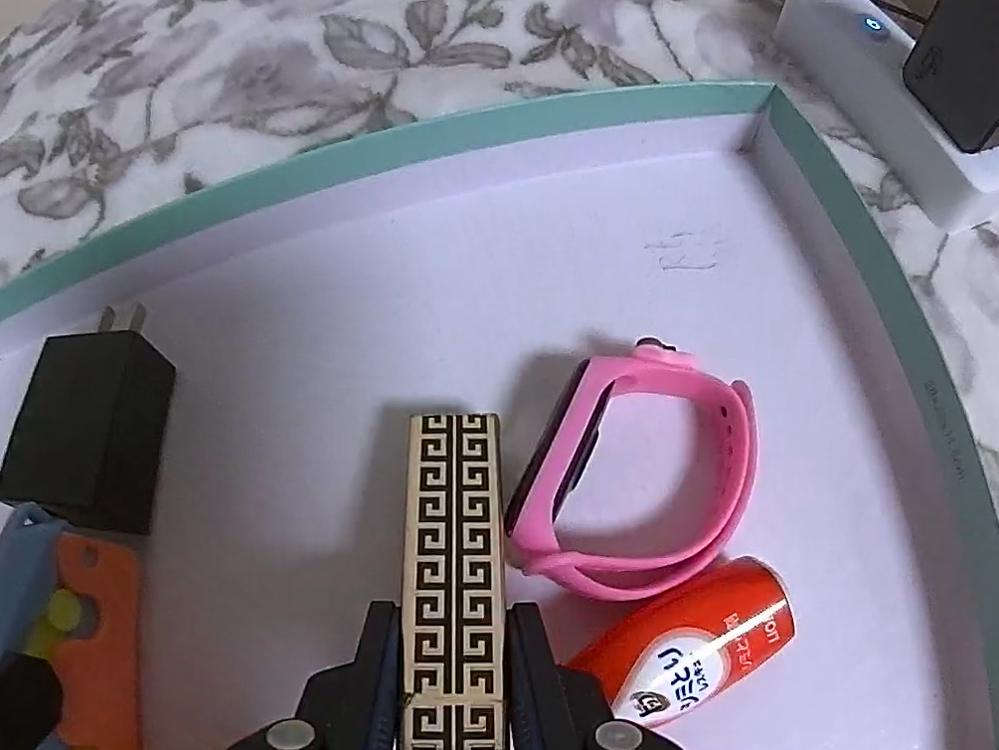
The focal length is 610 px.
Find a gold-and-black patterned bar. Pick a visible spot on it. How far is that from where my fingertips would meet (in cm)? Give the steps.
Where the fingertips would meet: pixel (450, 628), depth ≈ 12.9 cm
Gold-and-black patterned bar: pixel (452, 555), depth ≈ 11.8 cm
Forward = object depth - fingertip depth = 11.8 - 12.9 = -1.1 cm
Right of the fingertips ≈ 0.0 cm
Down from the fingertips ≈ -1.8 cm
Straight-line distance = √(forward² + right² + down²) = √((-1.1)² + 0.0² + (-1.8)²) = 2.1 cm
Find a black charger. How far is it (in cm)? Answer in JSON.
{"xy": [87, 436], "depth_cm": 13.6}
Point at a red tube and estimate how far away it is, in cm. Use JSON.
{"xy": [694, 645], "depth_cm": 11.2}
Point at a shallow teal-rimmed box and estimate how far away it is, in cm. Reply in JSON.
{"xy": [913, 321], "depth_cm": 12.2}
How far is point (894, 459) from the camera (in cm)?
13.6
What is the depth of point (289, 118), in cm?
18.7
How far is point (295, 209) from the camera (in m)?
0.165
